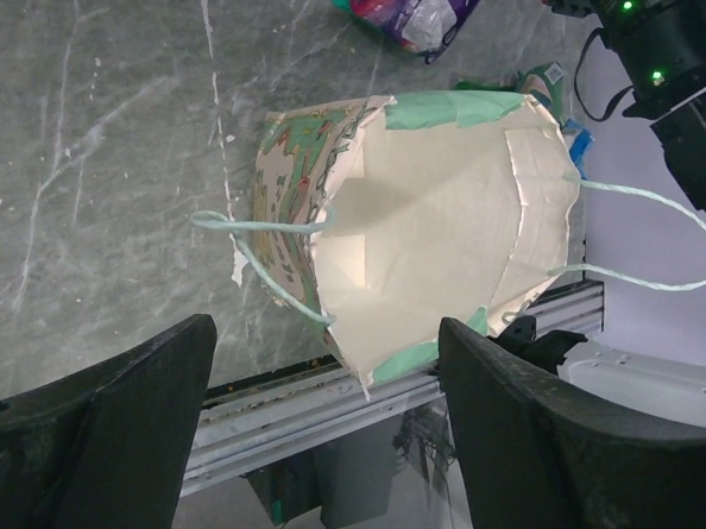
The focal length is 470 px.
Of the point at (292, 54) and the point at (7, 310), the one with the larger depth is the point at (292, 54).
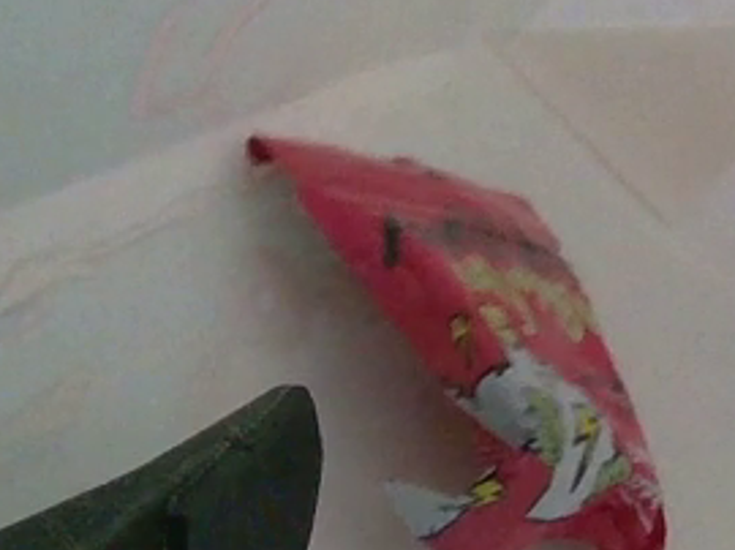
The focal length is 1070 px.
Of the point at (210, 466) and the point at (88, 390), the one with the larger depth is the point at (88, 390).
